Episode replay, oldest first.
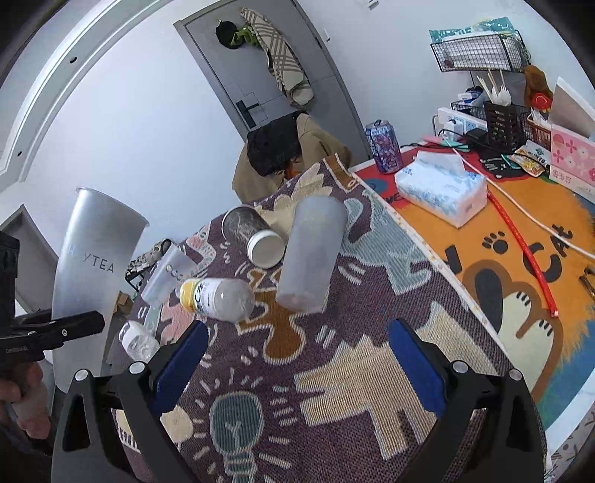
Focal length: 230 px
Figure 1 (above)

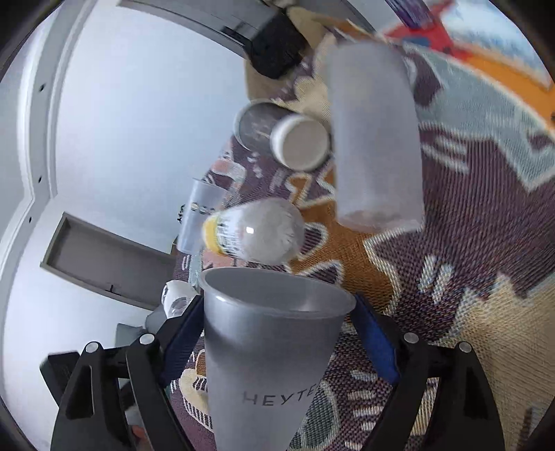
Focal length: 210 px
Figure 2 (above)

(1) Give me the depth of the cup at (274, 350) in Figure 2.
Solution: Looks like 8 cm.
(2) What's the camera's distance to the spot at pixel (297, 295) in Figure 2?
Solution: 14 cm or so.
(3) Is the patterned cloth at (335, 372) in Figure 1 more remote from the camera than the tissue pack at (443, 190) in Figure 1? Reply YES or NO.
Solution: NO
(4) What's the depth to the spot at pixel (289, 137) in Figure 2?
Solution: 20 cm.
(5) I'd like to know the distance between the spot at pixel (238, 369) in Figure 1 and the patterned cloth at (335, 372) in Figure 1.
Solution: The distance is about 13 cm.
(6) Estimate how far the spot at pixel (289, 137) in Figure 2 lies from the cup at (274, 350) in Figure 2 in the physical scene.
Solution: I get 19 cm.
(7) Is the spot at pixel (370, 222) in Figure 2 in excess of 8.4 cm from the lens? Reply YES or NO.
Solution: YES
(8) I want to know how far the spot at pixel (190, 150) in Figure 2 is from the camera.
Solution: Somewhere near 168 cm.
